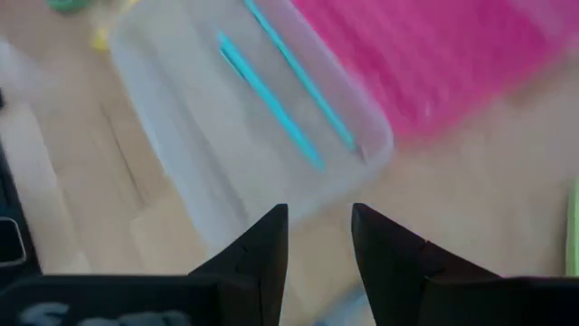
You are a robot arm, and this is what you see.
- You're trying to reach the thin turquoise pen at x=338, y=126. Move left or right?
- Easy: right.
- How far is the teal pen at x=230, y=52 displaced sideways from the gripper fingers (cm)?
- I'd say 6.0 cm to the left.
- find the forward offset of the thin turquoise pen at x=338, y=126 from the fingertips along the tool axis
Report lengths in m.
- Close to 0.107 m.
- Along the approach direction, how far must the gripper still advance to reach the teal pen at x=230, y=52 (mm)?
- Something like 158 mm.
